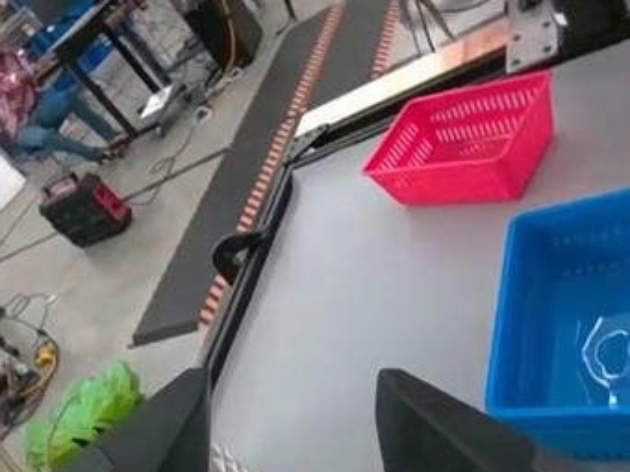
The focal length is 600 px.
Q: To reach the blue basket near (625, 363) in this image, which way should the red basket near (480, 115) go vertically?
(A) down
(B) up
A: (A) down
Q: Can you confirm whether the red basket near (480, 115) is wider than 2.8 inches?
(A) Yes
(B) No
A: (A) Yes
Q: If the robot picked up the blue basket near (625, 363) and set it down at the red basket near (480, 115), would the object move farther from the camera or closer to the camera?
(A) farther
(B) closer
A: (A) farther
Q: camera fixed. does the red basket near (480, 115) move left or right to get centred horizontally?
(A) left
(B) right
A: (A) left
